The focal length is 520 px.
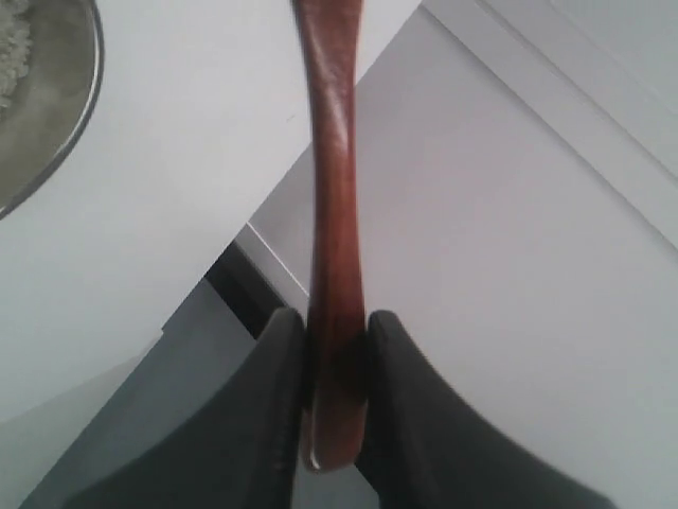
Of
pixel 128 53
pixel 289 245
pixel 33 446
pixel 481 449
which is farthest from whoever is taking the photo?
pixel 289 245

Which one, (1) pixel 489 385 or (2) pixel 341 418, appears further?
(1) pixel 489 385

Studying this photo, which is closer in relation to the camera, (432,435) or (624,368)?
(432,435)

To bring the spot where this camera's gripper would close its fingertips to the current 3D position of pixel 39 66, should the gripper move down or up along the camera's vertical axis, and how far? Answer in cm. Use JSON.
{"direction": "up", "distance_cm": 8.2}

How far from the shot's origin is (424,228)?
94.1 cm

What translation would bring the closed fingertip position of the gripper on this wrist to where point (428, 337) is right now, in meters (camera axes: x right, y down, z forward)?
(0.166, 0.162, 0.847)

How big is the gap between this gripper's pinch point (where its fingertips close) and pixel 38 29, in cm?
12.8

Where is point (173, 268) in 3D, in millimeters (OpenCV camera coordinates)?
(-160, 36, 510)

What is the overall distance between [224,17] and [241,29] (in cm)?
1.8

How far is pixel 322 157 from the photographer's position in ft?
0.354

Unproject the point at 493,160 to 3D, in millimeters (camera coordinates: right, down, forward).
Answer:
(257, -117, 866)

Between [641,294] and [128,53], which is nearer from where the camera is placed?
[128,53]

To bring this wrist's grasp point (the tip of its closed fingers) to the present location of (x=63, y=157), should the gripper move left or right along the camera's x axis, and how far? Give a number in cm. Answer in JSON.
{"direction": "left", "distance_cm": 8.7}

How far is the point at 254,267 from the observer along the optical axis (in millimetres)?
1150

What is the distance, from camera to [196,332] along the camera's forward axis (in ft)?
3.704

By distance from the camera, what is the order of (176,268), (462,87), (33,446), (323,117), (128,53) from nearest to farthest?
1. (323,117)
2. (128,53)
3. (176,268)
4. (33,446)
5. (462,87)

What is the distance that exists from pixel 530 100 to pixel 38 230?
72.8 cm

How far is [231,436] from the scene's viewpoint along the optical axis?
0.077 metres

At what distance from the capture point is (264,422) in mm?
84

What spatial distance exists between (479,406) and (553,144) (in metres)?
0.473

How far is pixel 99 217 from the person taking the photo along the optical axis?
0.354 meters

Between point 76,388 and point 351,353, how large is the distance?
577 millimetres

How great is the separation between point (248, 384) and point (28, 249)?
11.48 inches

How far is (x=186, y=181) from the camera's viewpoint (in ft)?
1.307

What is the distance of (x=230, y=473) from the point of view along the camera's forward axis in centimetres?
6.7

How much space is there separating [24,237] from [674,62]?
80.3 centimetres

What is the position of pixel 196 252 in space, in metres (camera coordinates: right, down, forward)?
(-0.141, 0.021, 0.520)
